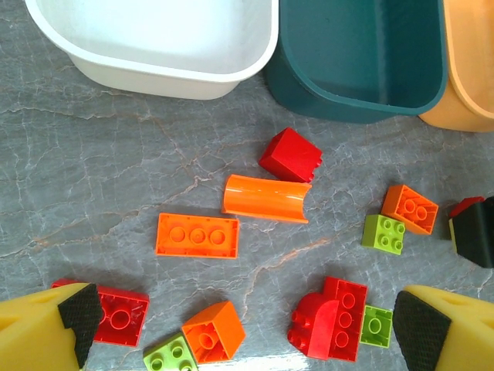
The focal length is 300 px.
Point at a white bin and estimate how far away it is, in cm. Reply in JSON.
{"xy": [154, 38], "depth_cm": 25.9}
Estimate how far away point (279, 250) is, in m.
0.27
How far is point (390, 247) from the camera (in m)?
0.28
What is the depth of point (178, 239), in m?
0.24
